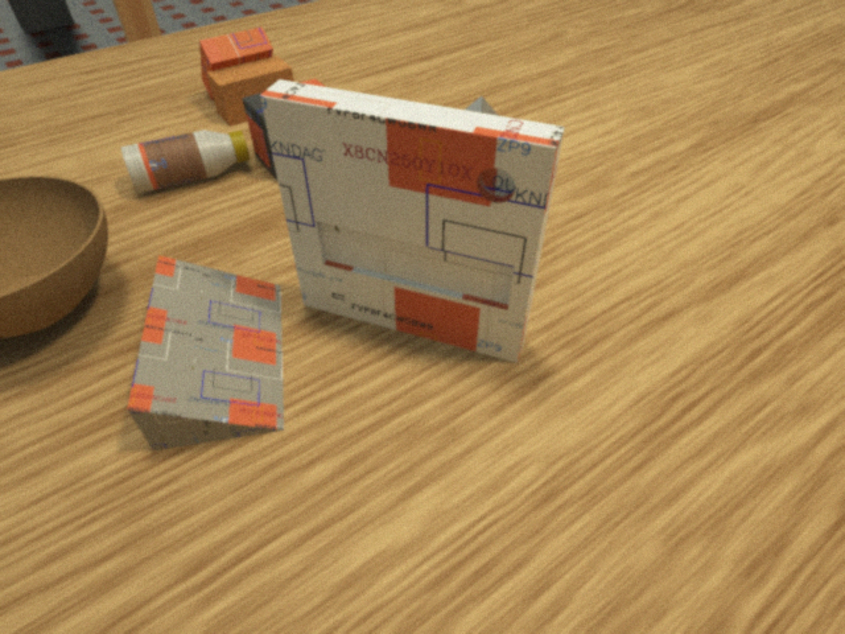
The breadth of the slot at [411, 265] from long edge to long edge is 38mm.
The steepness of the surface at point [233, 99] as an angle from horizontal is 90 deg.
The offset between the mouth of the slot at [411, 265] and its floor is 6mm.
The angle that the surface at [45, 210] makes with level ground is 64 deg.
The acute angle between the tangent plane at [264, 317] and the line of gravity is 61 deg.
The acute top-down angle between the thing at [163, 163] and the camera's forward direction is 65 deg.
